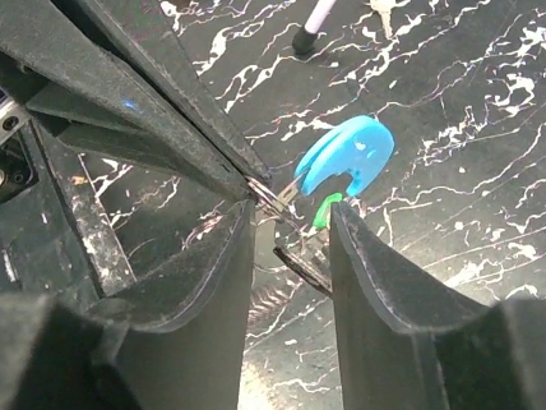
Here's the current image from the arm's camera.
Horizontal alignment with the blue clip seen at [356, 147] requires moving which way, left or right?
The answer is right.
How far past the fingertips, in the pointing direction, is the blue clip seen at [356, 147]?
Close to 3.5 centimeters.
